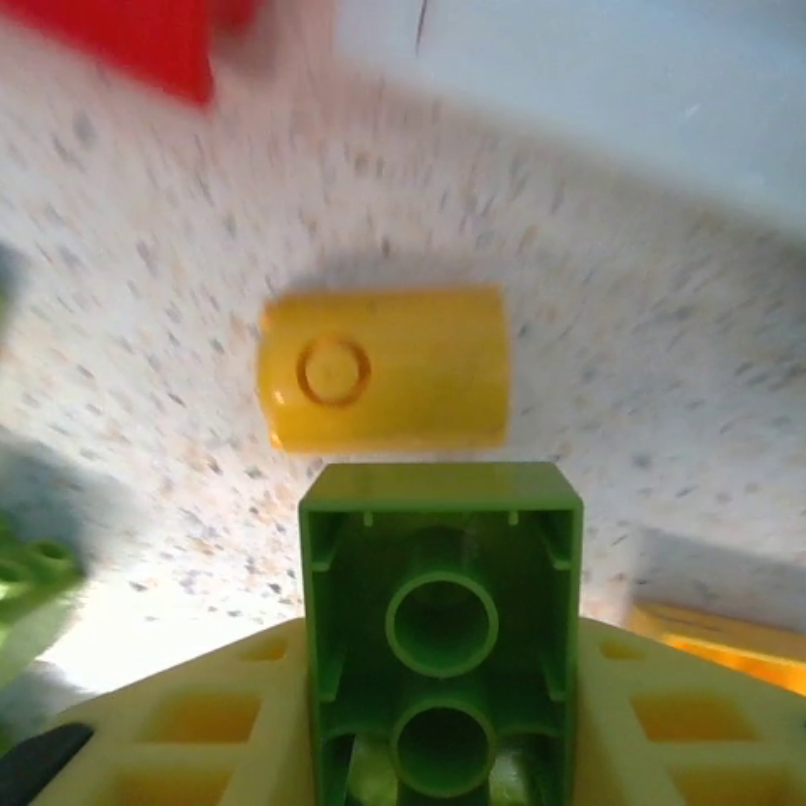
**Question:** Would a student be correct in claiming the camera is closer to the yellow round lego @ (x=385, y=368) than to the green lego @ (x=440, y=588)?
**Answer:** no

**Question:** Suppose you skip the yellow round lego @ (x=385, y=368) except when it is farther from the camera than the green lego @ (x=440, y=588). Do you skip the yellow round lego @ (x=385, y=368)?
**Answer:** no

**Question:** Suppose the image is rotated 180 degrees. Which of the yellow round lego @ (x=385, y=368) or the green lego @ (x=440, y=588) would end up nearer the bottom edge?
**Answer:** the yellow round lego

